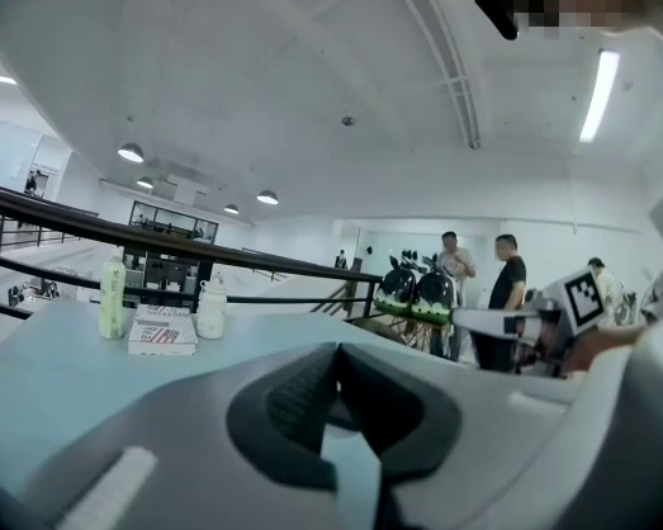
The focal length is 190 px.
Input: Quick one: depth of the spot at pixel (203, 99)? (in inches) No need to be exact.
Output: 94 inches.
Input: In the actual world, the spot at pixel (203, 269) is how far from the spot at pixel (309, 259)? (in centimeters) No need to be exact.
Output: 445 centimeters.
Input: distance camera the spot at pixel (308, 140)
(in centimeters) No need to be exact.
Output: 355 centimeters.
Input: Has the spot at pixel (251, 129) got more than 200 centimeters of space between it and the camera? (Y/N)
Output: Y.
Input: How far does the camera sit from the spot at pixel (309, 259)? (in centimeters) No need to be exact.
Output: 520 centimeters.
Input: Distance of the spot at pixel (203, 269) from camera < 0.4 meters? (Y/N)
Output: N.
